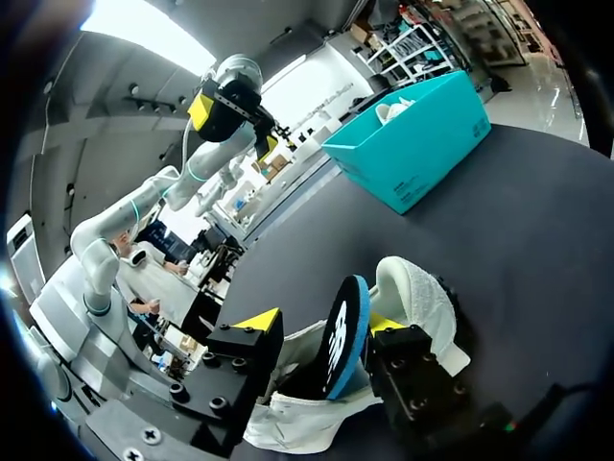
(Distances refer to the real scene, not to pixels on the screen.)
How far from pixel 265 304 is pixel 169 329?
4163 millimetres

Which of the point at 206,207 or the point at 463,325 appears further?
the point at 206,207

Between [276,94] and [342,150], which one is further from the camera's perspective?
[276,94]

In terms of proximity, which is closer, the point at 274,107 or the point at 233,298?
the point at 233,298

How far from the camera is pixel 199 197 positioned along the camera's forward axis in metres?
1.730

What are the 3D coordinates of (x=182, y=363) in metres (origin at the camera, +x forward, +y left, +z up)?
(2.659, 2.678, -2.473)

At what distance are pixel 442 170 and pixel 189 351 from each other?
4362 mm

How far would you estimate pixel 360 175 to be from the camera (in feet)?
1.304

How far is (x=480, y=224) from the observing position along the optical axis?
0.194m

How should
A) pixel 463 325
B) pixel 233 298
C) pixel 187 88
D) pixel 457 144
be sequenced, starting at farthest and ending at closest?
1. pixel 187 88
2. pixel 233 298
3. pixel 457 144
4. pixel 463 325

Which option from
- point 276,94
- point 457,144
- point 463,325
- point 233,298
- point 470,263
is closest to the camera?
point 463,325

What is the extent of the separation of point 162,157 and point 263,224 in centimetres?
490.4

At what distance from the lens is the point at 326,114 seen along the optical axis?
346.8cm

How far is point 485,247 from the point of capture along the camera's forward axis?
0.171 meters

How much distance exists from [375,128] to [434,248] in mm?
501

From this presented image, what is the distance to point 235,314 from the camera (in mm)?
546

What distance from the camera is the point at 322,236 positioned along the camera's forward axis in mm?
481

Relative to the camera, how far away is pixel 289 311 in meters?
0.367

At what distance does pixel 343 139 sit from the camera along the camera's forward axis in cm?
58.3

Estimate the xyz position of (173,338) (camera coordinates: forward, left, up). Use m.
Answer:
(2.841, 2.929, -2.031)

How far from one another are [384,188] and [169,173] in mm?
694

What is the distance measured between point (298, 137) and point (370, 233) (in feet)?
12.310

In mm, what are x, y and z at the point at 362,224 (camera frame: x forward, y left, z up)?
(396, -84, 25)
